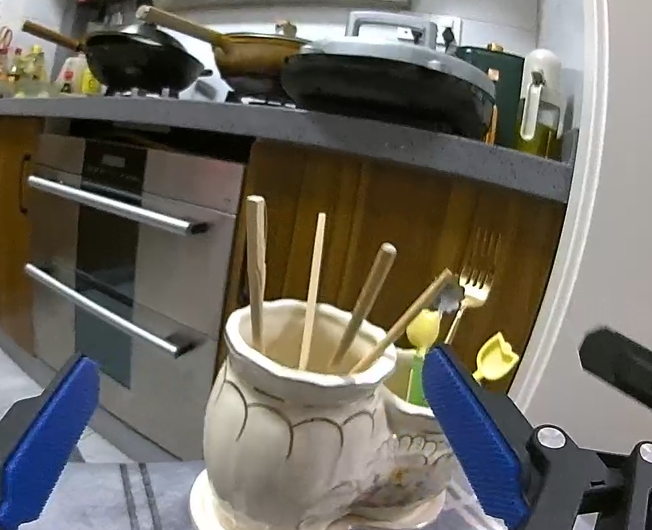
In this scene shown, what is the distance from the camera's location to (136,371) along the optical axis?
0.743m

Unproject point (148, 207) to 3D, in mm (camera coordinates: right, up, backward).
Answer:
(-303, 99, -657)

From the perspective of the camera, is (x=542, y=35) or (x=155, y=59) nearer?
(x=542, y=35)

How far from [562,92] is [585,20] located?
0.412 ft

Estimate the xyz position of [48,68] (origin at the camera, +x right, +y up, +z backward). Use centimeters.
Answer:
(-116.9, 84.6, -132.7)

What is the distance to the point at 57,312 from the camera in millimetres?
821

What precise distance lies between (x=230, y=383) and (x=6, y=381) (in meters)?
1.153

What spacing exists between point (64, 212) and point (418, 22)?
0.776 m

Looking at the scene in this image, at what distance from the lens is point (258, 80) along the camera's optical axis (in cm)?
77.1

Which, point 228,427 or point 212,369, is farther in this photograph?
point 212,369

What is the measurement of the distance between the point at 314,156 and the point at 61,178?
0.582 metres

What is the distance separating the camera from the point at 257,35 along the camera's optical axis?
721mm

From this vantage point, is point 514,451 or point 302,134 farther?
point 302,134

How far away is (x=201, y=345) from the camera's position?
667mm

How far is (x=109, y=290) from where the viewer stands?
0.733 m

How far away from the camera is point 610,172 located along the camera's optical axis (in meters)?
0.323

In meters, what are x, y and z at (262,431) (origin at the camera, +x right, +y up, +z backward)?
(-0.026, -0.074, -0.172)

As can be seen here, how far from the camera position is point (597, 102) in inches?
12.58

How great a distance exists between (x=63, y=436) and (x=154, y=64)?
1115 mm

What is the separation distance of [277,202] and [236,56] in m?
0.390

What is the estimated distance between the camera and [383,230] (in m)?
0.528

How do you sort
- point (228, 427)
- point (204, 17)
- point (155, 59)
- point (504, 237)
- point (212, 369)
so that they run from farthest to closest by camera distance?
point (204, 17)
point (155, 59)
point (212, 369)
point (504, 237)
point (228, 427)

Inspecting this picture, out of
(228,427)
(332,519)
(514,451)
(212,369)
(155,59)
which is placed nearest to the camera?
(514,451)
